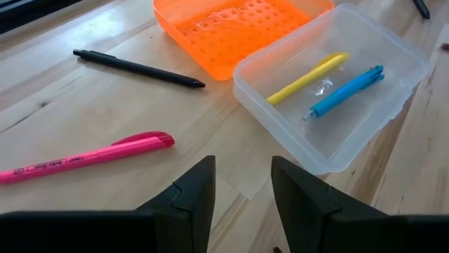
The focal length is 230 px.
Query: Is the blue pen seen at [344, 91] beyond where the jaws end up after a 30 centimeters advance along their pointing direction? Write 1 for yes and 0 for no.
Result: 0
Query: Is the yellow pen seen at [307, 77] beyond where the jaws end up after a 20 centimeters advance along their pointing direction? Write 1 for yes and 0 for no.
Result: 0
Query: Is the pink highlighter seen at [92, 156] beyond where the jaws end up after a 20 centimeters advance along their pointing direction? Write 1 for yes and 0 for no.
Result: 0
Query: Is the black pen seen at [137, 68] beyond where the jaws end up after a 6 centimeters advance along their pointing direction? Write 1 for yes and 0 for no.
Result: 1
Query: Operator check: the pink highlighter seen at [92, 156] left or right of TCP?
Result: left
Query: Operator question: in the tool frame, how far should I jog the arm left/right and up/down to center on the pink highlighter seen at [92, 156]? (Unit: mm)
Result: 121 millimeters left and 30 millimeters down
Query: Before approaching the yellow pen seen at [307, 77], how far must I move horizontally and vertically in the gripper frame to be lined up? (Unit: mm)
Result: 84 millimeters right and 21 millimeters up
